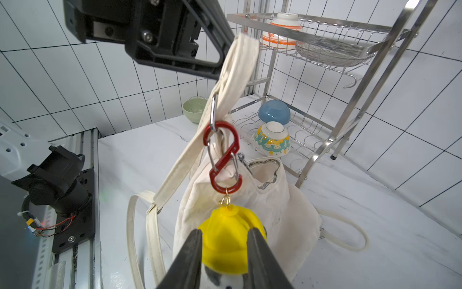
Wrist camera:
<question>How much more forward travel do the fingers need to be level with the strap at (324, 234)?
(A) 0.104 meters
(B) 0.311 meters
(C) 0.061 meters
(D) 0.180 meters</question>
<answer>D</answer>
<question>The strap at (324, 234): left or right of the hand?
(A) left
(B) right</question>
<answer>B</answer>
